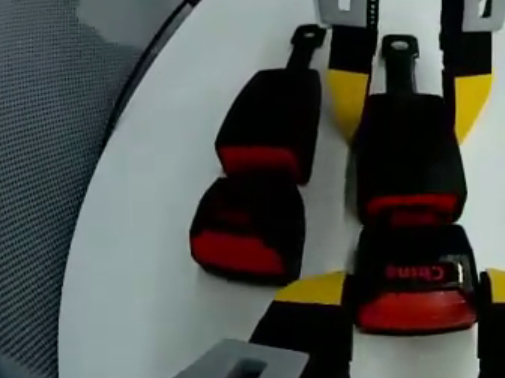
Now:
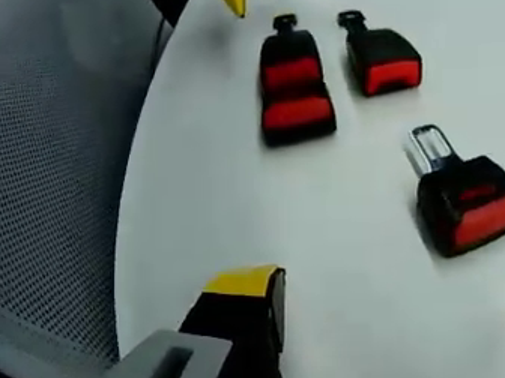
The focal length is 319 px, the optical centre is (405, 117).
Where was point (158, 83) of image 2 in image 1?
[139, 98]
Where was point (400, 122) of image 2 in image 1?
hidden
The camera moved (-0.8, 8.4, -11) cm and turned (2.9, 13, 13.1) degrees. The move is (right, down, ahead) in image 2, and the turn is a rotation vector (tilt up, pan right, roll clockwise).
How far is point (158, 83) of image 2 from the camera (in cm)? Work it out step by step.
Match in image 1: (139, 98)
Lens distortion: too large to triangulate
Estimated depth ≈ 25.4 cm
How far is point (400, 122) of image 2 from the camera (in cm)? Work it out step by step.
Match in image 1: hidden, so can't triangulate
Estimated depth ≈ 23.8 cm
